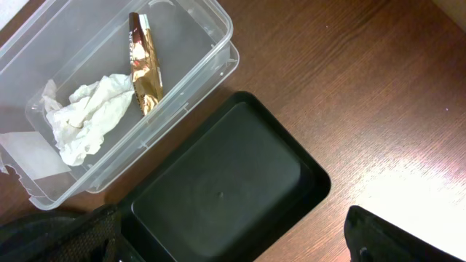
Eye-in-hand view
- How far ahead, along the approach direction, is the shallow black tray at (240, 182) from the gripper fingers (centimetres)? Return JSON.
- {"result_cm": 22.3}
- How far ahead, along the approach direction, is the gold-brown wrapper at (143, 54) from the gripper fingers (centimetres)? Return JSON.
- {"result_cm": 27.0}
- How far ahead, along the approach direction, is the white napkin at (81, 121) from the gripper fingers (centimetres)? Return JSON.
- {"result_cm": 23.8}
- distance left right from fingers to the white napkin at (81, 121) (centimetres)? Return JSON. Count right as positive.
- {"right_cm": -21.5}
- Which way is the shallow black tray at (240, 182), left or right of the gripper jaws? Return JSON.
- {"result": "right"}
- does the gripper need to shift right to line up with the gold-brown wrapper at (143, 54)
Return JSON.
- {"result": false}
